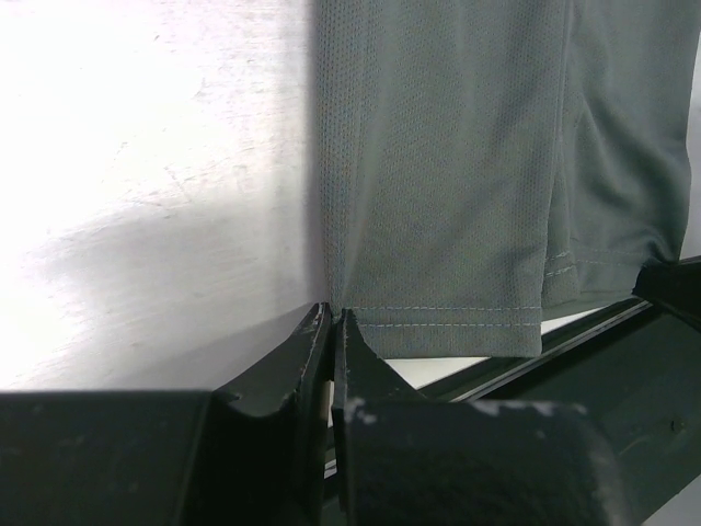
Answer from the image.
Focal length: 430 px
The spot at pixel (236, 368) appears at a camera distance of 14.2 centimetres.
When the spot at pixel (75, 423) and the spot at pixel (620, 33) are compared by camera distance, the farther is the spot at pixel (620, 33).
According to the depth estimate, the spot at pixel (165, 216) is 12.6 centimetres from the camera.
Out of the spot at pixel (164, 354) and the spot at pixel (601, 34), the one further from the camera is the spot at pixel (601, 34).
